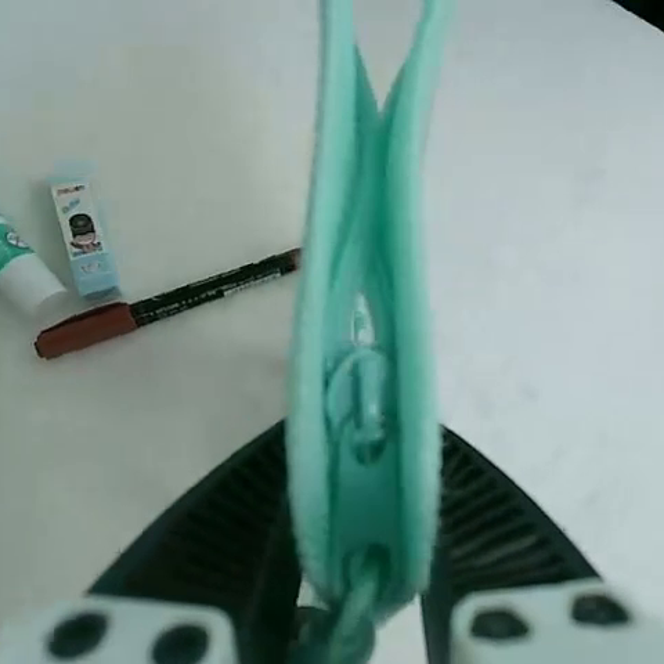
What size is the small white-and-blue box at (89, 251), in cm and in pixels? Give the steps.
Actual size ≈ 5.5 cm
Endpoints: (70, 179), (101, 297)
Size in the image = √((101 − 70)² + (297 − 179)²) = 122 px
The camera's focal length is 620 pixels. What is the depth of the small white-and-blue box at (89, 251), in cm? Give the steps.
Depth = focal length × actual size ÷ size in the image = 620 × 5.5 ÷ 122 = 28.0 cm
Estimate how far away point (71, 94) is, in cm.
29.9
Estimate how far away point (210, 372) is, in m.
0.285
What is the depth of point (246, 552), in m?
0.091
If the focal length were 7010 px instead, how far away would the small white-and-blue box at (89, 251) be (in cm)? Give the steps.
Depth = focal length × actual size ÷ size in the image = 7010 × 5.5 ÷ 122 = 316.0 cm
